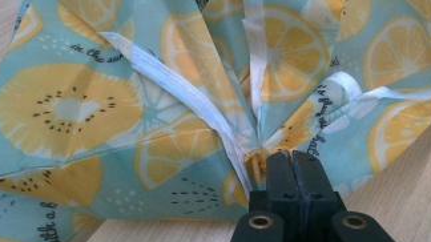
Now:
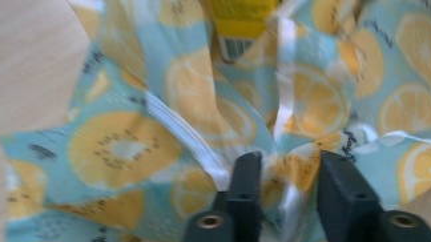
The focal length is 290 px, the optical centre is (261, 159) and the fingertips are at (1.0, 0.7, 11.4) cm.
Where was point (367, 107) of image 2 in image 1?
[351, 50]
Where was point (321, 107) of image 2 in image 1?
[299, 53]
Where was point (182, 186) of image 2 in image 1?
[148, 151]
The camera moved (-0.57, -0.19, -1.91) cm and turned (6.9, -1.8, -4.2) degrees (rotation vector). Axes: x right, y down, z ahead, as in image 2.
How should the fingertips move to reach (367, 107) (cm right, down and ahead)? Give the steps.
Match in image 1: (351, 50)
Lens distortion: small, but the parallax is too slight for a reliable depth
Depth by eye ~ 15.9 cm
Right of the camera = (x - centre x) * depth / focal length = (367 - 261) * 15.9 / 290 = 5.8 cm
Down from the camera = (y - centre y) * depth / focal length = (107 - 159) * 15.9 / 290 = -2.9 cm
Offset = (right, down, depth) - fingertips = (5.8, -2.9, 15.9) - (1.0, 0.7, 11.4) = (4.8, -3.6, 4.5) cm
Between the fingers? no
